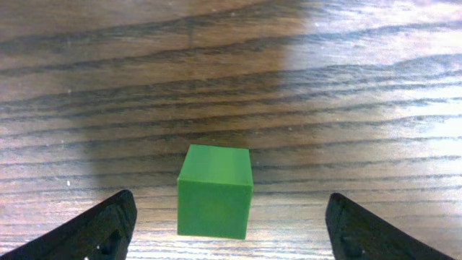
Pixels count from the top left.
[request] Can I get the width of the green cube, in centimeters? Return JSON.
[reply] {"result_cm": 2.4}
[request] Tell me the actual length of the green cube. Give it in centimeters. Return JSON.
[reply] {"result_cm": 3.4}
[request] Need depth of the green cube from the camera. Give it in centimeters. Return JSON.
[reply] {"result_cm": 7.7}
